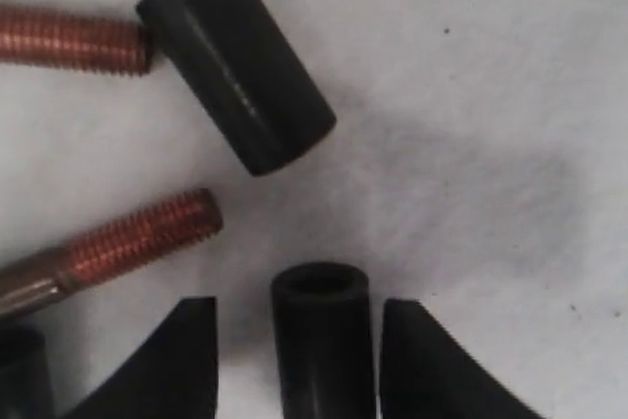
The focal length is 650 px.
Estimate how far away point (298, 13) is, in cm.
11.3
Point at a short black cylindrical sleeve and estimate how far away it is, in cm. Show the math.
Pixel: (325, 366)
Endpoints: (278, 372), (373, 365)
Size in pixels = sqrt((373 - 278)^2 + (372 - 365)^2) = 95 px
Actual size: about 1.7 cm
Distance = focal length * actual size / size in pixels = 650 * 1.7 / 95 = 11.6 cm
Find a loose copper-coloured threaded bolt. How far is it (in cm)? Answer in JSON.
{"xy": [69, 272], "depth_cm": 11.2}
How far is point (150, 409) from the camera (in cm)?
7.9
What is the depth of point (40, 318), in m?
0.124
